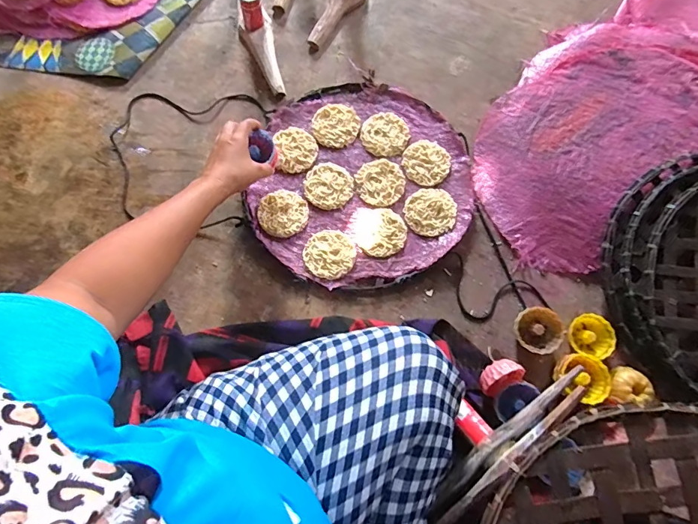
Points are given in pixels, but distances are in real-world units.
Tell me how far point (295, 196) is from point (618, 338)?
522mm

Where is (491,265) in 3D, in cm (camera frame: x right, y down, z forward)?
(21.8, 0.5, 64.5)

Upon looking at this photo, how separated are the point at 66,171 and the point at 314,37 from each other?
470 millimetres

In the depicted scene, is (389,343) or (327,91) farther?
(327,91)

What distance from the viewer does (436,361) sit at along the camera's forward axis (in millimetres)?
479

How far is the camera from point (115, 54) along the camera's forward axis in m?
0.689

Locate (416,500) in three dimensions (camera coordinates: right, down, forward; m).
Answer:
(0.071, 0.253, 0.459)

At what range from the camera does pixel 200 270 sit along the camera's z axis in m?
0.626

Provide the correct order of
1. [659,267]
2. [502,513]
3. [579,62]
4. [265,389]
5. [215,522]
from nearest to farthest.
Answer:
[215,522], [502,513], [265,389], [659,267], [579,62]

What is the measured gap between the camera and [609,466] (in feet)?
1.276

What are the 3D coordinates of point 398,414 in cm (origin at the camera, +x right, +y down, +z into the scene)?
(5.1, 15.7, 43.9)

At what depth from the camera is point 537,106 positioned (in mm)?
664

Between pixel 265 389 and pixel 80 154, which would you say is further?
pixel 80 154

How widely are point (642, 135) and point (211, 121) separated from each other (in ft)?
2.266

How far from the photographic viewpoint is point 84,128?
0.668 m

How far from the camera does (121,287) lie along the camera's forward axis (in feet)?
1.300

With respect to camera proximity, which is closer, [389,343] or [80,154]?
[389,343]

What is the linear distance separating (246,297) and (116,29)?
52.6 cm

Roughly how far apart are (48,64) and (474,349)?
0.841 m

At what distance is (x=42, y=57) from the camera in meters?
0.688

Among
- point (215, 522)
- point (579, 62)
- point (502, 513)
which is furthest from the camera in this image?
point (579, 62)

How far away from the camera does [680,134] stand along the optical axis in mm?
647

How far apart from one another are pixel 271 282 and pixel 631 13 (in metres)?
0.785
